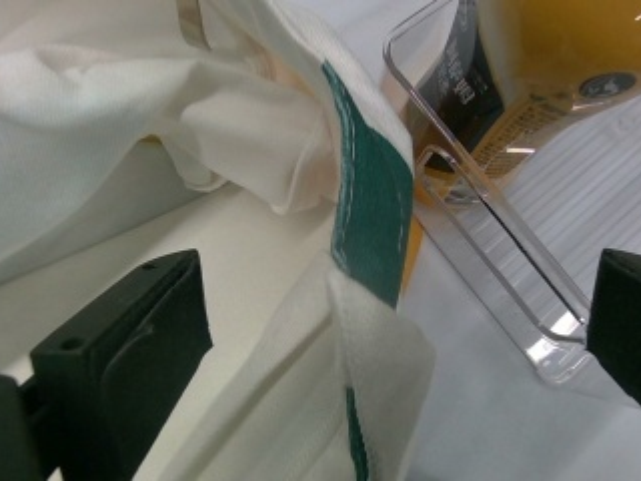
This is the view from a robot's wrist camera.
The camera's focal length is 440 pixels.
<question>Which is more close to camera, pixel column 139, row 193 or pixel column 113, row 323?</question>
<answer>pixel column 113, row 323</answer>
<question>Which one's further back, pixel column 615, row 137 or pixel column 381, row 357?</question>
<answer>pixel column 615, row 137</answer>
<question>How much distance separates the camera from pixel column 515, row 313 in mm? No need to be exact. Digits only.</question>
<answer>200</answer>
<question>I'd like the distance from the camera to pixel column 257, row 441. In mm, please. No need to be exact. Digits only.</question>
<answer>182</answer>
